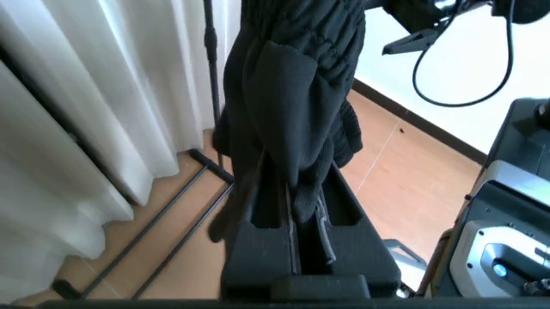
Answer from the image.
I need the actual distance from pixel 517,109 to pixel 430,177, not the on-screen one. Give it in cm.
108.2 cm
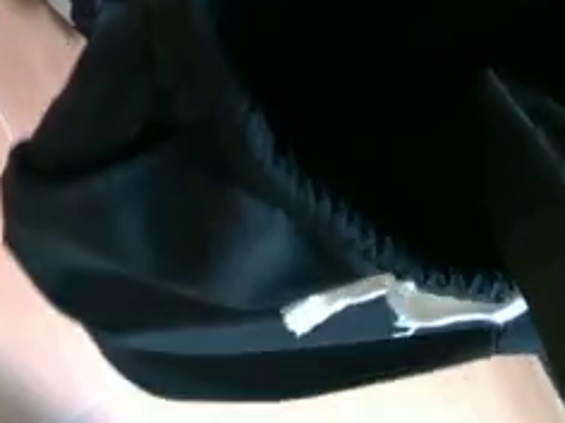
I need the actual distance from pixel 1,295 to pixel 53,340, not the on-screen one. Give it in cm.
9.8 cm
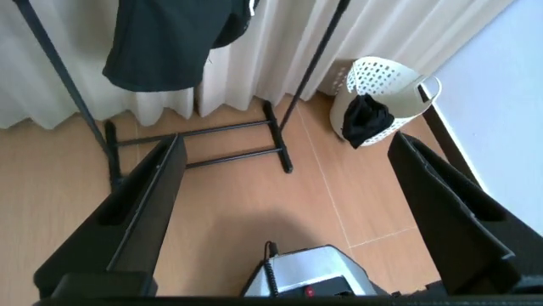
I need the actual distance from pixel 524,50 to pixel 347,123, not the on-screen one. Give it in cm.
84.5 cm
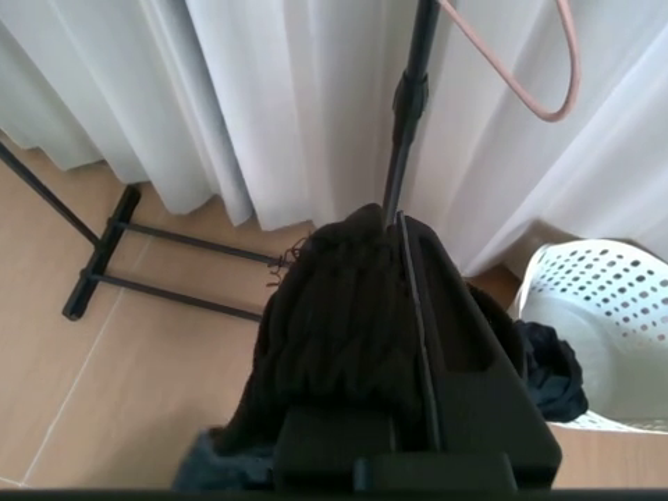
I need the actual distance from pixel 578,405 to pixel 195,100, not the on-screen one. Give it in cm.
88.1 cm
